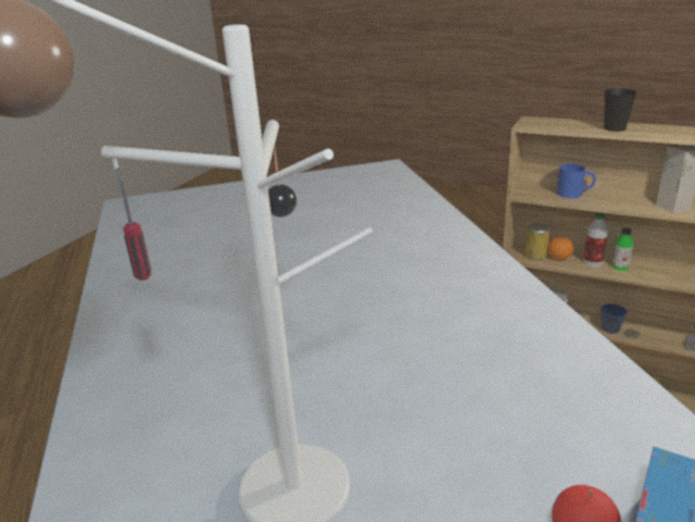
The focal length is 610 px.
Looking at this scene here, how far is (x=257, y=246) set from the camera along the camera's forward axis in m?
0.55

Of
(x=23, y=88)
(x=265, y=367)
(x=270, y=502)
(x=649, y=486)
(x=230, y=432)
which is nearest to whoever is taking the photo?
(x=23, y=88)

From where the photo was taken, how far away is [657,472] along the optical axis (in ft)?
1.97

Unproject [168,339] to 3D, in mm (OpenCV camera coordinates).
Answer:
(-291, 128, 992)

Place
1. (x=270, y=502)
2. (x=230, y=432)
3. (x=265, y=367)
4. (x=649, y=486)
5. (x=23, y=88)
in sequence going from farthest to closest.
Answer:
1. (x=265, y=367)
2. (x=230, y=432)
3. (x=270, y=502)
4. (x=649, y=486)
5. (x=23, y=88)

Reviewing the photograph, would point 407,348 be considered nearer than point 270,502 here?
No

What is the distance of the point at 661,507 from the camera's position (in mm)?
565

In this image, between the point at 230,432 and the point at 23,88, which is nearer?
the point at 23,88

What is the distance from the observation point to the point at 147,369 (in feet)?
3.03

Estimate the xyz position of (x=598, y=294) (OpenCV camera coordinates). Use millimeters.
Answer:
(901, 119, 2184)

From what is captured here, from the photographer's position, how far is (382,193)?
1.52 m

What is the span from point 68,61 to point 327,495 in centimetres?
51.9

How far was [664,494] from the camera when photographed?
57.7 centimetres

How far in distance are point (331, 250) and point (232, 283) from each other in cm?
60.5

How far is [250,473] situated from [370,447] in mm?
151

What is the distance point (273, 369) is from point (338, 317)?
42.0 cm

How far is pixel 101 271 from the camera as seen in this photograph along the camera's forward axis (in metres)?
1.22

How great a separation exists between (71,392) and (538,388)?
0.67m

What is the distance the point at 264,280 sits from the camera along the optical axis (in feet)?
1.84

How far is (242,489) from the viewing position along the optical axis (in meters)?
0.69

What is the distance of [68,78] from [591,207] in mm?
1824

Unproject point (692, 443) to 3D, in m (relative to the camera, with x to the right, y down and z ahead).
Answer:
(0.416, 0.220, 0.736)
